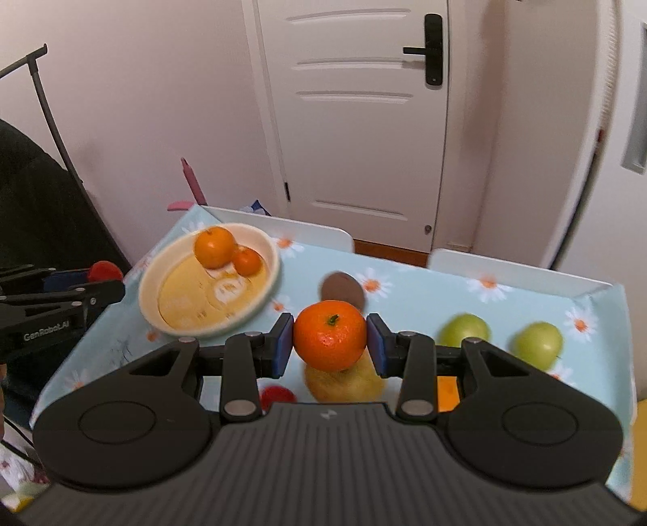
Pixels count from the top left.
* **farther target (the tangerine seen at (330, 338), the bowl seen at (154, 279)):** bowl
* **farther target (point (440, 127), point (510, 176)):** point (440, 127)
* **farther target (point (356, 393), point (78, 361)):** point (78, 361)
* **farther target (point (102, 86), point (453, 70)):** point (453, 70)
* **point (237, 120) z-depth (mm):** 1162
* **distance between the bowl seen at (154, 279) and point (440, 127) (mm):** 1076
* **point (510, 176) → the tangerine seen at (330, 338) length (mm):** 764
